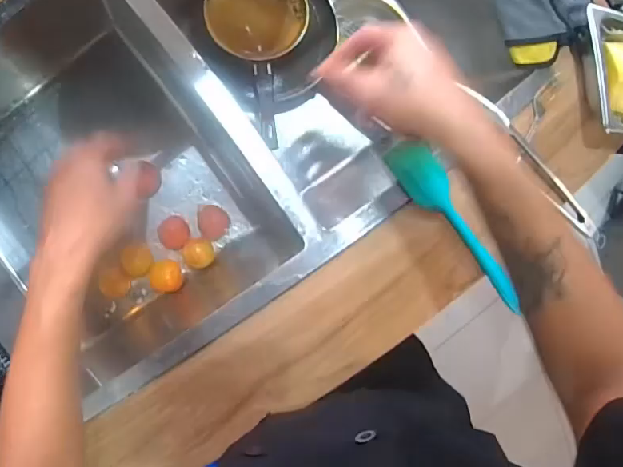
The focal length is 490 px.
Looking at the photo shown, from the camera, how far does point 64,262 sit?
15.24 inches

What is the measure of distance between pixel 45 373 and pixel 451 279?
0.447 m

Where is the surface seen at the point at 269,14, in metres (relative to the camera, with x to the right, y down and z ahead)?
(-0.046, -0.310, 0.652)

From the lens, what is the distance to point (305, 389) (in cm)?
55.0

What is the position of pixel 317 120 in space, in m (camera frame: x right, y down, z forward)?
(0.013, -0.163, 0.709)

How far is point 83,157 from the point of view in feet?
1.443

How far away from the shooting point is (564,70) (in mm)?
571

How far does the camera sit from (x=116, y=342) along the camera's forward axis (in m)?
0.773

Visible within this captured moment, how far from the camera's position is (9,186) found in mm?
638

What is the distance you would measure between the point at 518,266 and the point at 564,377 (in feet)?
0.336

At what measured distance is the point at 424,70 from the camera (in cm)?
36.3

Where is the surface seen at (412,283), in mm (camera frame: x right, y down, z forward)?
(119, 56, 562)

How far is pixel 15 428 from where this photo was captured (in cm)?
34.2

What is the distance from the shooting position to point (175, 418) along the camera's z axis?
0.528m

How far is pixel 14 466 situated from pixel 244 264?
0.439 m

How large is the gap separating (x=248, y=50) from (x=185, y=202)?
235mm
